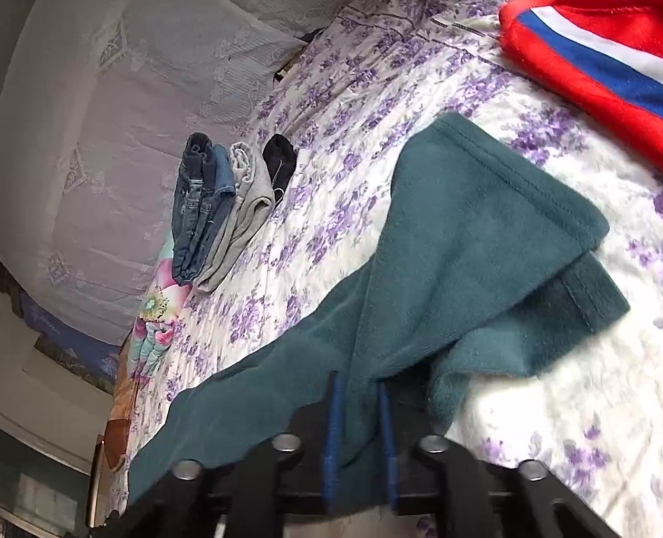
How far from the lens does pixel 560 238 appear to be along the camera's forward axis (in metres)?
0.09

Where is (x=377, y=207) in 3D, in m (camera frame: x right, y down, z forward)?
(0.032, -0.044, 0.229)

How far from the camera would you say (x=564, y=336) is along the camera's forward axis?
0.254 ft

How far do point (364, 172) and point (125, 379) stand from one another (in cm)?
115.2

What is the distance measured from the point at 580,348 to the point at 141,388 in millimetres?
1160

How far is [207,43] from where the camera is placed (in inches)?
24.46

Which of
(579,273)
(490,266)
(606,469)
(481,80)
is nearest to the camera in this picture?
(606,469)

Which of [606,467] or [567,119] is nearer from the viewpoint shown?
[606,467]

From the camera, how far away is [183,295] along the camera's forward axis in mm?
768

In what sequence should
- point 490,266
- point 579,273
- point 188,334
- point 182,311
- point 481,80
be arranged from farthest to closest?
point 182,311, point 188,334, point 481,80, point 490,266, point 579,273

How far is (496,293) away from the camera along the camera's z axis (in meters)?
0.09

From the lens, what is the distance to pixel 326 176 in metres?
0.38

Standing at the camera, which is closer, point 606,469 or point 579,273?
point 606,469

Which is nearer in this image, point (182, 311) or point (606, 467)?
point (606, 467)

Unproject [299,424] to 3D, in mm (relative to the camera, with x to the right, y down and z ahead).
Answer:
(-9, 41, 79)

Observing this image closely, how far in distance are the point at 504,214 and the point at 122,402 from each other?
47.82 inches

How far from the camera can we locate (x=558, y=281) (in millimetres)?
83

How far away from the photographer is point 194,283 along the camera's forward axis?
58.9 cm

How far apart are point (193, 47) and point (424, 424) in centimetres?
90.2

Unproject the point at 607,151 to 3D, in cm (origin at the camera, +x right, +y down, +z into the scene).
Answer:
(11.2, -5.3, 9.2)

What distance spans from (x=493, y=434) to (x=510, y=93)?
19.9cm

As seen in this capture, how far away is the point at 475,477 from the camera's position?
2.11 inches

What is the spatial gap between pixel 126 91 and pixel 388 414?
104.8cm
